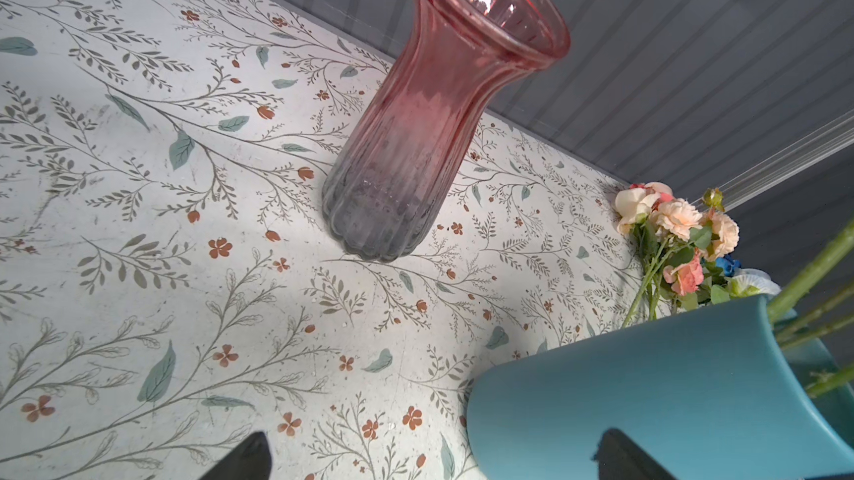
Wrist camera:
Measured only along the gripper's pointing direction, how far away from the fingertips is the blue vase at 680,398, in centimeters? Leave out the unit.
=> 4.7
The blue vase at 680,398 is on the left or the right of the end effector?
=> right
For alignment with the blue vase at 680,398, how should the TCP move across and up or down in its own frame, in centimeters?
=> 11.4 to the right; 3.5 down
